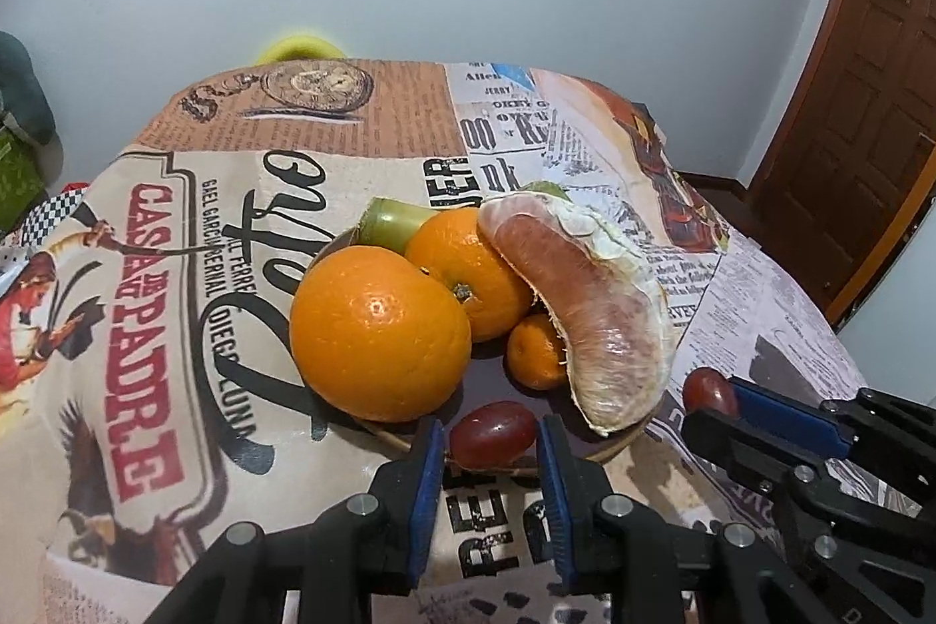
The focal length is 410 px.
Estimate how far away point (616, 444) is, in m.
0.156
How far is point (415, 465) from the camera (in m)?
0.093
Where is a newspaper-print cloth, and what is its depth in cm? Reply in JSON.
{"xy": [210, 442], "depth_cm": 13.5}
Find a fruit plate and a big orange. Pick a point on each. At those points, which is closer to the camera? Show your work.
Fruit plate: at (486, 382), depth ~ 18.9 cm
Big orange: at (379, 337), depth ~ 12.0 cm
Comparison: 12.0 < 18.9
Closer: big orange
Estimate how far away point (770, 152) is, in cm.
159.4
